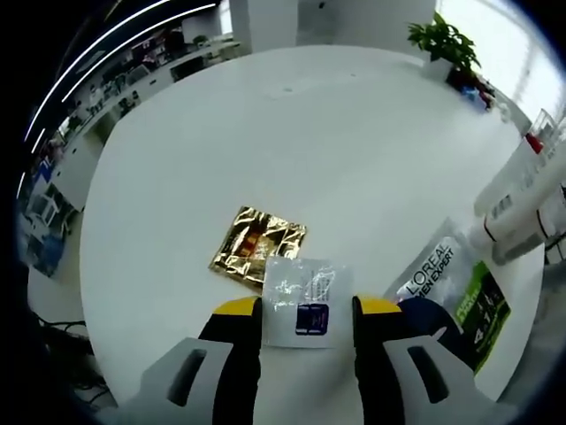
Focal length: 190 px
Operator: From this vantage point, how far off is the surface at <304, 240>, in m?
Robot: 0.147 m
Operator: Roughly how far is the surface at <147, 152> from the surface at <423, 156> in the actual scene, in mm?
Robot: 427 mm
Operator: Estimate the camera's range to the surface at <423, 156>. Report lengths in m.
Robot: 0.201 m
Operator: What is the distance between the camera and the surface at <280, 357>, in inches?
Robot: 4.1 in
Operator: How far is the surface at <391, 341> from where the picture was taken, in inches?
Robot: 2.4 in
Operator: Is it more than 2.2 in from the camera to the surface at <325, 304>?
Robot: yes
